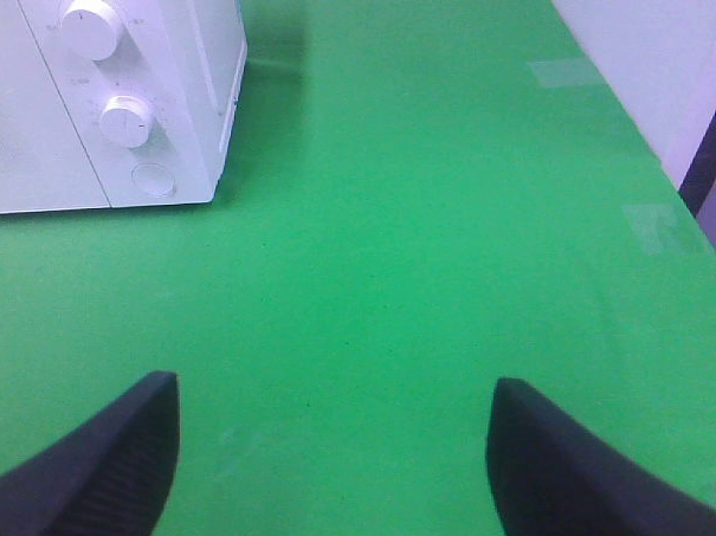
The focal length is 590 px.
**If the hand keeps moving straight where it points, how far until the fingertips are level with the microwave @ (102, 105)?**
About 0.364 meters.

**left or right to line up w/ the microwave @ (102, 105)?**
Left.

